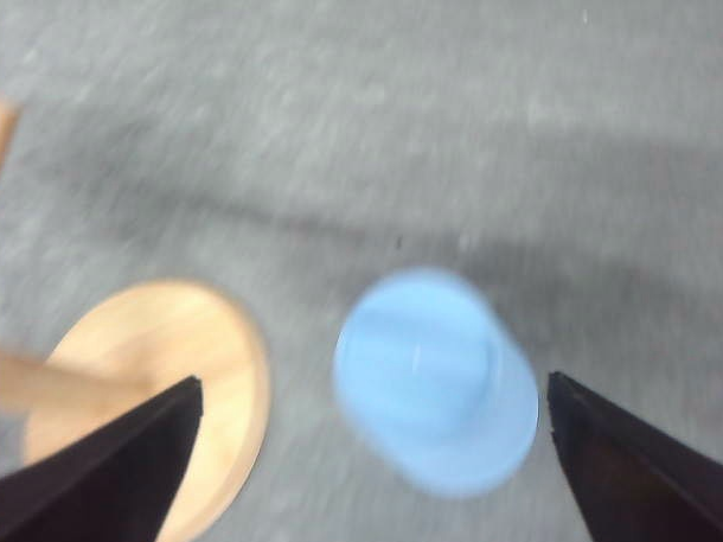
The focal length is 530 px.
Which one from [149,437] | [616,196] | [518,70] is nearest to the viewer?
[149,437]

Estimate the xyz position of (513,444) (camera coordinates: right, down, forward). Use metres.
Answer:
(0.069, 0.078, 0.242)

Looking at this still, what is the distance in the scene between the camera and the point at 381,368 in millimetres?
177

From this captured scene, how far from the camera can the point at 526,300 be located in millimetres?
281

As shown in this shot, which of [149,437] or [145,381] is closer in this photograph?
[149,437]

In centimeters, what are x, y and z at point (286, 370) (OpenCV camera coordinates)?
(-4.2, 5.6, 30.3)

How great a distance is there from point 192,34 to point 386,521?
366 mm

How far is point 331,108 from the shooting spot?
0.36 metres

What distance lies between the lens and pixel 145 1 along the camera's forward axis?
442mm

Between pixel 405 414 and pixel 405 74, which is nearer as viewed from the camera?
pixel 405 414

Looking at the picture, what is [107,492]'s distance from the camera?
0.287 feet

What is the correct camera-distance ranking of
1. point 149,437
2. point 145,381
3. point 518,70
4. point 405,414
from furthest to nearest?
point 518,70, point 145,381, point 405,414, point 149,437

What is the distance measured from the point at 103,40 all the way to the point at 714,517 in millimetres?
498

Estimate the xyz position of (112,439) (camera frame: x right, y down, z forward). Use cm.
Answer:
(-4.3, 2.9, 9.4)

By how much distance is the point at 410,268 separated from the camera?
11.94 inches

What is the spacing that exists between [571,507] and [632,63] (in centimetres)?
24.7

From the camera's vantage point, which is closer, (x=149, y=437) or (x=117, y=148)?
(x=149, y=437)

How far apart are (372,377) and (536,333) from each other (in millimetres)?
129

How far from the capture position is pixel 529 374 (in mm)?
260

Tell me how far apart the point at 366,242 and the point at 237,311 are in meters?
0.09

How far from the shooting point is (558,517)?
0.804ft

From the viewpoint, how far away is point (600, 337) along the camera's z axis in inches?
10.45

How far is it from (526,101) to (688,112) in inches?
3.42
